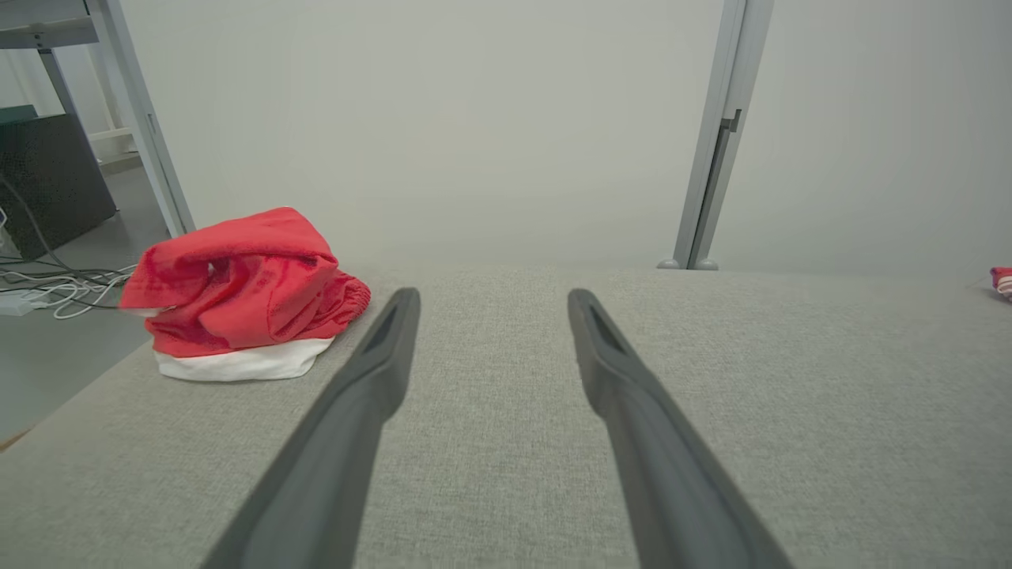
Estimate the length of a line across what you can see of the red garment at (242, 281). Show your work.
True size: about 15.0 cm
Edges: (121, 299), (337, 268)
Apparent size = sqrt((337 - 121)^2 + (299 - 268)^2) = 218 px
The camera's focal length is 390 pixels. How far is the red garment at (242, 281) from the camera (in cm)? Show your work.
Distance from the camera = focal length * true size / apparent size = 390 * 15.0 / 218 = 26.8 cm
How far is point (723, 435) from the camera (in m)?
0.220
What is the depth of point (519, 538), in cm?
17.9
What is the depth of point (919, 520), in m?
0.173
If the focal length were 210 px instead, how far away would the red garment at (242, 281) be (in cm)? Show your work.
Distance from the camera = focal length * true size / apparent size = 210 * 15.0 / 218 = 14.4 cm
